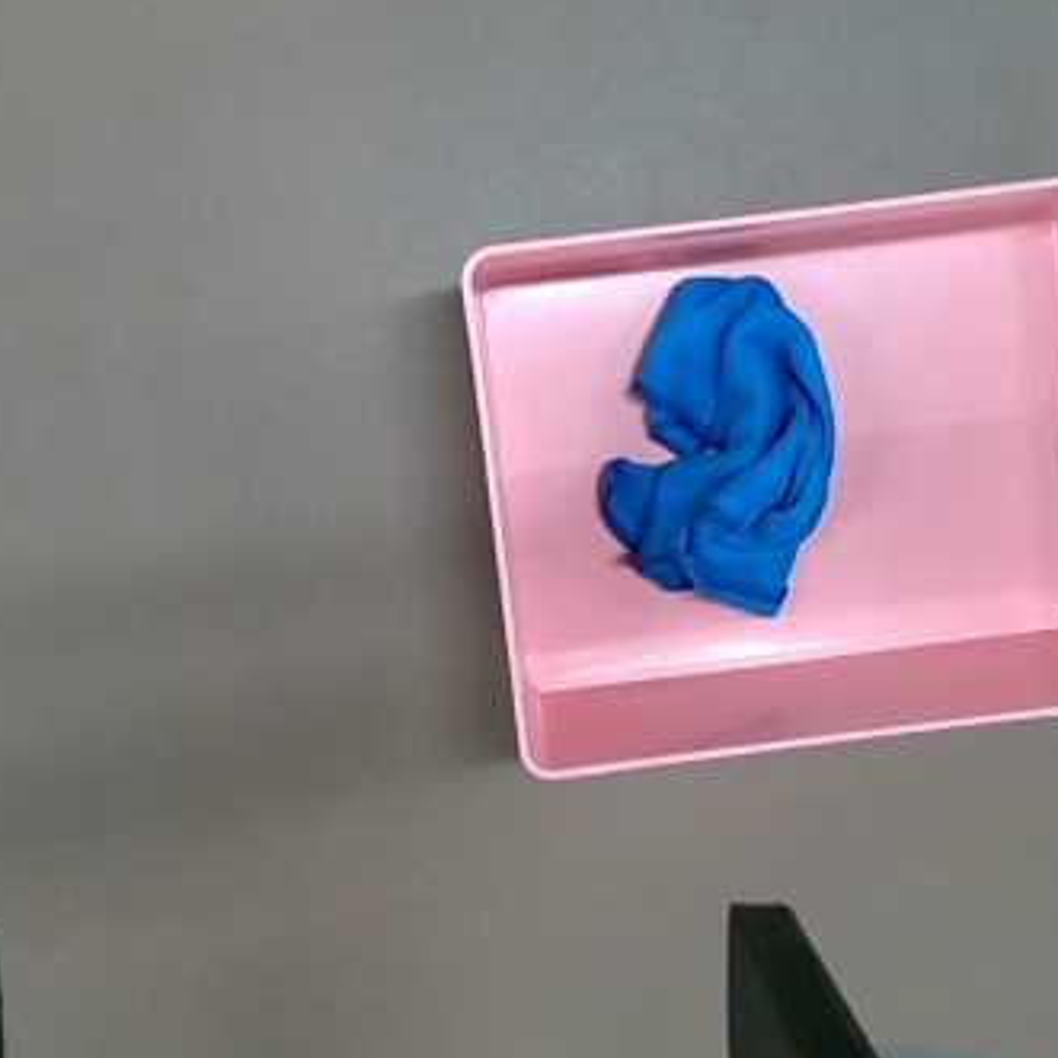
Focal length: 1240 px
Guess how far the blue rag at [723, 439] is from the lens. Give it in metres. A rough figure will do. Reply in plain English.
From the lens, the blue rag at [723, 439] is about 0.61 m away.
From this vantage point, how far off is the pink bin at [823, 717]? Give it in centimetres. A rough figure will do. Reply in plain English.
The camera is separated from the pink bin at [823, 717] by 59 cm.
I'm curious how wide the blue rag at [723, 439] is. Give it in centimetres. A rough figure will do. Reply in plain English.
A gripper closing on the blue rag at [723, 439] needs an opening of about 10 cm.
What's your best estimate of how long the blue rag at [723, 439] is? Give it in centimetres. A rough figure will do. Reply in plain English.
At its longest, the blue rag at [723, 439] measures roughly 16 cm.
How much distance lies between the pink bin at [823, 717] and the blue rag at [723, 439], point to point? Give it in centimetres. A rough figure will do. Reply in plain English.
Measured point to point, the pink bin at [823, 717] and the blue rag at [723, 439] are 14 cm apart.
